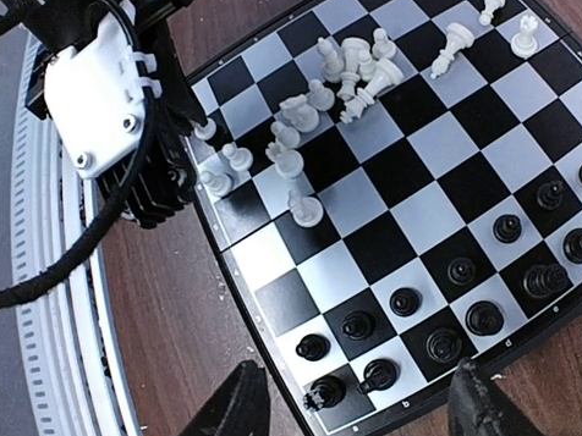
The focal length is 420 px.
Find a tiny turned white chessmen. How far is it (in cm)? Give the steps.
Pixel: (459, 36)
Endpoints: (431, 65), (466, 28)
Apparent span = √((466 - 431)² + (65 - 28)²) = 51 px
Physical span ≈ 3.2 cm
Distance from the camera = focal length · physical span / apparent span = 420 · 3.2 / 51 = 26.4 cm
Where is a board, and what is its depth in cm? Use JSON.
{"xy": [454, 152], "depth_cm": 23.7}
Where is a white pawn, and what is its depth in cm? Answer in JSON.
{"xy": [523, 44], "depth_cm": 24.1}
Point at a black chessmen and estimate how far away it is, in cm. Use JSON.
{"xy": [581, 243], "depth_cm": 19.0}
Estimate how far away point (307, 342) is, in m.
0.21
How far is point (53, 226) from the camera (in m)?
0.31
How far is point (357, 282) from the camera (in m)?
0.22
